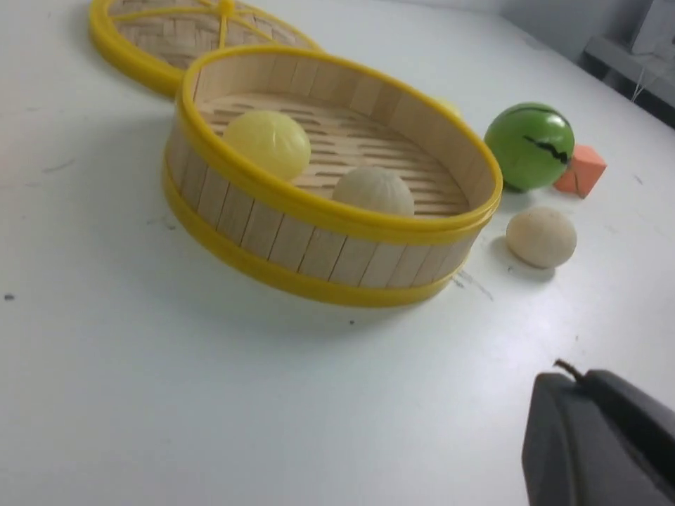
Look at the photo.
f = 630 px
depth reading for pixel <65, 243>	0.34 m
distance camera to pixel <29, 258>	0.33 m
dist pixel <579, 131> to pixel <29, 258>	0.64 m
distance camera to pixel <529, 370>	0.39 m
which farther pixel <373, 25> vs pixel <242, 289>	pixel <373, 25>
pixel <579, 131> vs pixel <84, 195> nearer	pixel <84, 195>
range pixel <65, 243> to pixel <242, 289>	0.10 m
